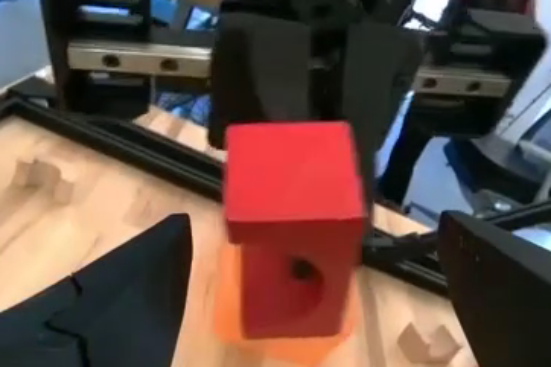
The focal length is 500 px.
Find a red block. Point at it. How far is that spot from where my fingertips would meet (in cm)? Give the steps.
Where the fingertips would meet: pixel (315, 236), depth ≈ 11.0 cm
Red block: pixel (293, 185), depth ≈ 11.0 cm
Ahead = object depth − fingertip depth = 11.0 − 11.0 = 0.0 cm
Right of the fingertips ≈ -0.5 cm
Down from the fingertips ≈ -1.1 cm
Distance = √(ahead² + right² + down²) = √(0.0² + (-0.5)² + (-1.1)²) = 1.2 cm
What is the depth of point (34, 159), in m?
0.50
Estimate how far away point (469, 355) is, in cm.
57.5
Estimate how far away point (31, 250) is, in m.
0.43
